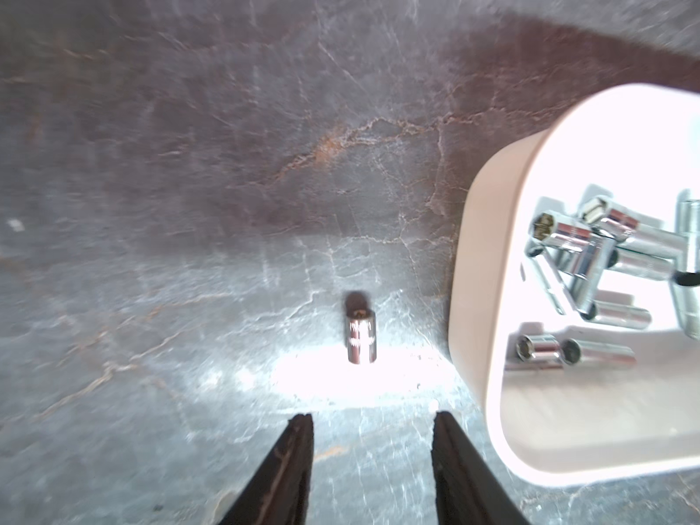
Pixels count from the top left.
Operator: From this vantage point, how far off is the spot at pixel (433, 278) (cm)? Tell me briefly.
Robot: In camera coordinates, the spot at pixel (433, 278) has a depth of 17.6 cm.
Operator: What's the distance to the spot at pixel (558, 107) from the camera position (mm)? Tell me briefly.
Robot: In this image, the depth of the spot at pixel (558, 107) is roughly 165 mm.
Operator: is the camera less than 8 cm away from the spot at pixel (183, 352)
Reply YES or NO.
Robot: NO
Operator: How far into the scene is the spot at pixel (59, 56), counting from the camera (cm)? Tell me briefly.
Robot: The spot at pixel (59, 56) appears at a camera distance of 13.4 cm.
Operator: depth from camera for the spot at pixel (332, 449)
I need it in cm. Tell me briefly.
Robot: Seen from the camera, the spot at pixel (332, 449) lies at a depth of 18.8 cm.
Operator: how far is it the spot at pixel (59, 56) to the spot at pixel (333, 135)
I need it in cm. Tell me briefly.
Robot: Going straight from the spot at pixel (59, 56) to the spot at pixel (333, 135) covers 11.8 cm.
